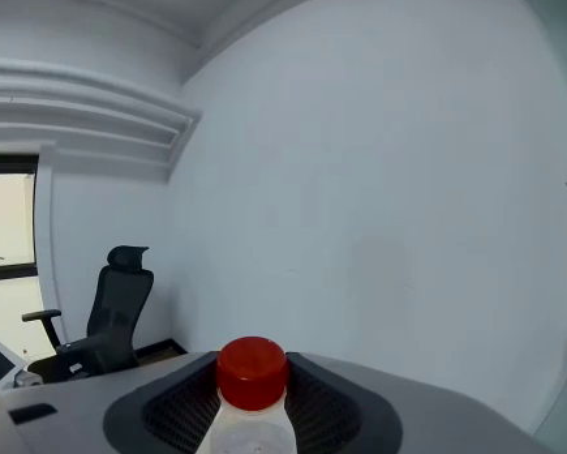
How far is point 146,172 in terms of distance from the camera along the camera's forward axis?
1374 mm

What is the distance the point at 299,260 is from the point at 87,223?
1.445 metres

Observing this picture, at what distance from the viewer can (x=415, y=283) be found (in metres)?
0.591

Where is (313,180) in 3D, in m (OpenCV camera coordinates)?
(0.123, -0.189, 0.811)

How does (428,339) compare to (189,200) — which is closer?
(428,339)

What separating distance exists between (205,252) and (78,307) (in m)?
1.055

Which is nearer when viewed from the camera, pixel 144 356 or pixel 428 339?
pixel 428 339

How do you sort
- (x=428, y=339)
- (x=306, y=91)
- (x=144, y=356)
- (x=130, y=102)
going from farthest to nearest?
(x=144, y=356) > (x=130, y=102) > (x=306, y=91) > (x=428, y=339)

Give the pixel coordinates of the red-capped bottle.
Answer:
(256, 448)

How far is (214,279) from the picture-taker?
1.129m

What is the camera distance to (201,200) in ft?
4.013

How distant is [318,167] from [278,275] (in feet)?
1.635

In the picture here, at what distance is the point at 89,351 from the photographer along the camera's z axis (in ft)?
1.474

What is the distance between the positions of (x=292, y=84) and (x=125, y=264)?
4.470 ft

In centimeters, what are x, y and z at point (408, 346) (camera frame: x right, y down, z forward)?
(45.5, 39.9, 57.1)

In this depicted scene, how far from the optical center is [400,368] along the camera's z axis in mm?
570

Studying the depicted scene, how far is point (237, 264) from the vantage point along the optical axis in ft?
3.362

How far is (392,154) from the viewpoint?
0.650 m
